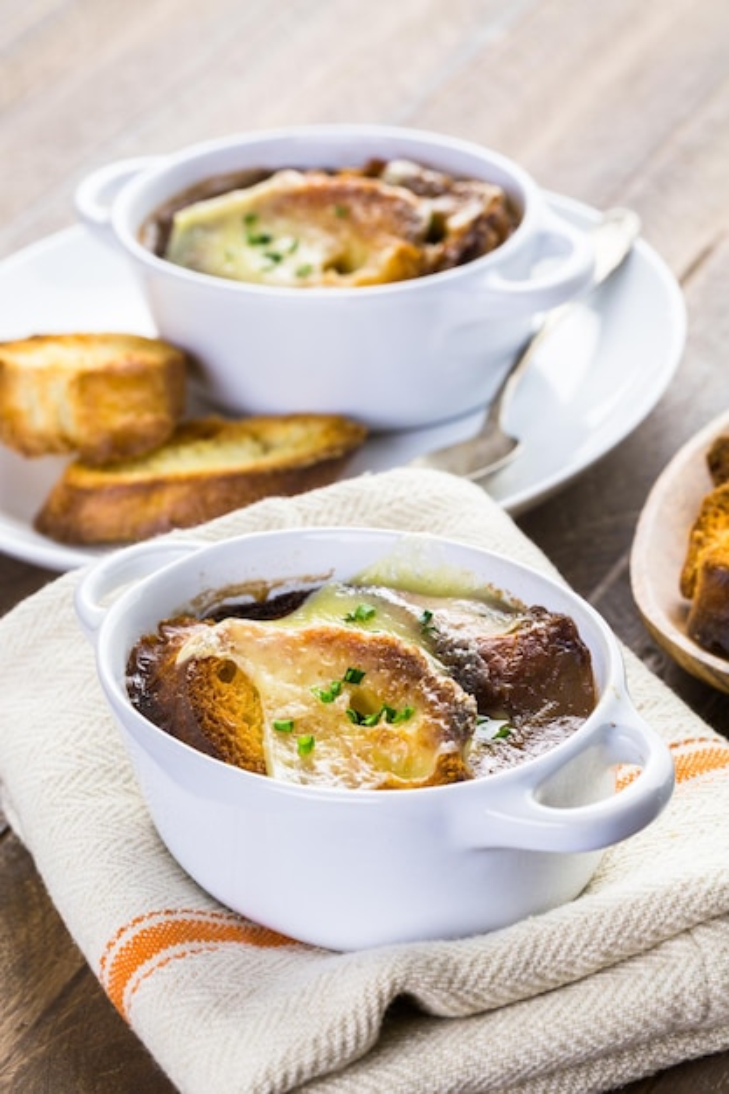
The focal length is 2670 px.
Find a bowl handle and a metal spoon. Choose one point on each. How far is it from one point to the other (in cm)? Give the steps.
Bowl handle: pixel (577, 820), depth: about 55.9 cm
Metal spoon: pixel (493, 429), depth: about 86.1 cm
Difference in the image plane: about 9.5 cm
Depth difference = 86.1 - 55.9 = 30.2 cm
Straight-line distance = sqrt(difference in the image plane^2 + depth difference^2) = sqrt(9.5^2 + 30.2^2) = 31.7 cm
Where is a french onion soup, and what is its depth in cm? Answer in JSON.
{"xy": [366, 684], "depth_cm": 60.4}
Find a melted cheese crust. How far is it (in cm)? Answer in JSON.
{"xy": [341, 703], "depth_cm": 60.0}
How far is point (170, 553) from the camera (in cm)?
67.2
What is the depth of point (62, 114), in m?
1.127
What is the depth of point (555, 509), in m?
0.834
